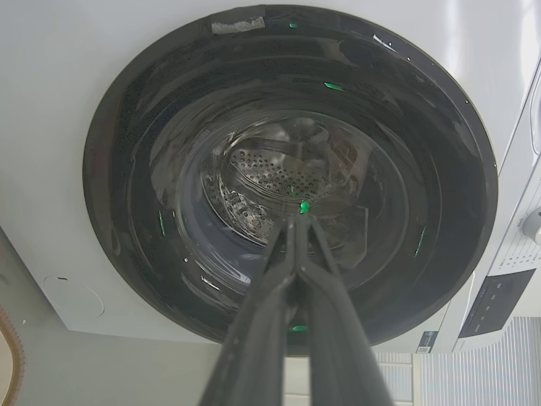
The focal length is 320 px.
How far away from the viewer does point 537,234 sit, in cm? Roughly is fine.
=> Somewhere near 41 cm.
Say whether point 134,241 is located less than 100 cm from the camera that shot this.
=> Yes
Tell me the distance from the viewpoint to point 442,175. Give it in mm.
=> Approximately 349 mm.
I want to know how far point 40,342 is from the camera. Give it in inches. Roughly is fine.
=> Estimated at 25 in.
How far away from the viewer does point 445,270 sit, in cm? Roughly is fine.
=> Point 445,270 sits about 41 cm away.
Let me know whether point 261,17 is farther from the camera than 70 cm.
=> No
